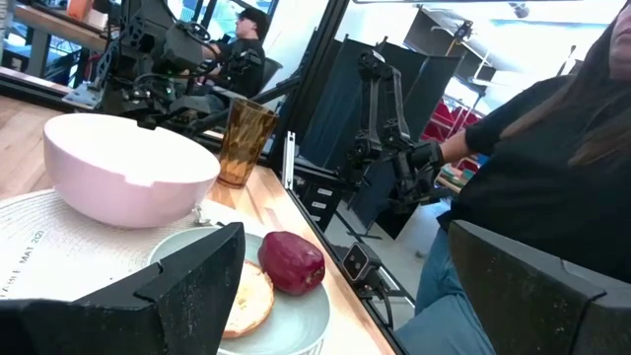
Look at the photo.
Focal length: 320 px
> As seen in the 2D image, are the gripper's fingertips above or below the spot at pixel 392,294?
Above.
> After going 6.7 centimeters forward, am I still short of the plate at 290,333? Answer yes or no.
Yes.
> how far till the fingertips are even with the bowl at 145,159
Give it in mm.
326 millimeters.
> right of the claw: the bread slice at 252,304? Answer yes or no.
No.
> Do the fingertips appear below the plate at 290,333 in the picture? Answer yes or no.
No.
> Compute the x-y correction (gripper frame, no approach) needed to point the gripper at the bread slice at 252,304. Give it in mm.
73 millimeters left, then 159 millimeters down.
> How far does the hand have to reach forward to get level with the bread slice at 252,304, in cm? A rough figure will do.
15 centimeters.
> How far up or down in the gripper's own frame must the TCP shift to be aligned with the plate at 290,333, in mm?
199 millimeters down.
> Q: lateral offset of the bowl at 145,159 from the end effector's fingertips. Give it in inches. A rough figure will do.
10 inches left.
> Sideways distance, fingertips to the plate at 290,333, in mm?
39 millimeters left.
